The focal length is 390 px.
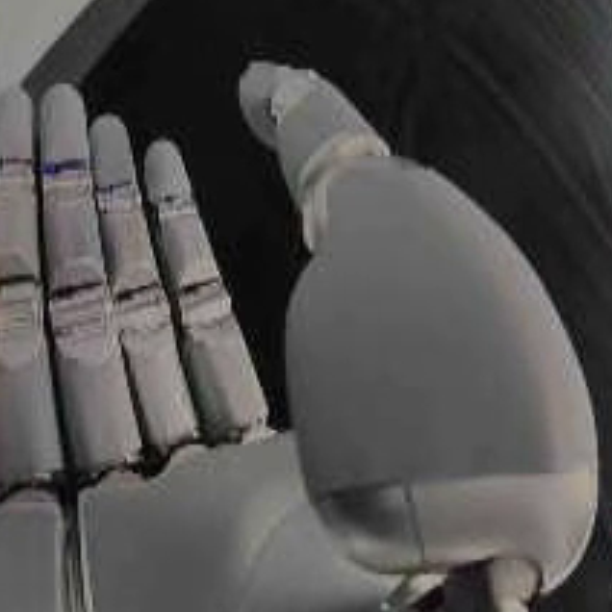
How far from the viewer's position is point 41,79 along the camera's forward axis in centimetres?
16.7

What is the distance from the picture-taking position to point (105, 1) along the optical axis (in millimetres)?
187

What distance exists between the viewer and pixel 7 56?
0.115 metres

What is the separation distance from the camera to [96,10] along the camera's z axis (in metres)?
0.182

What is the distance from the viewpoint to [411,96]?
75.3 centimetres
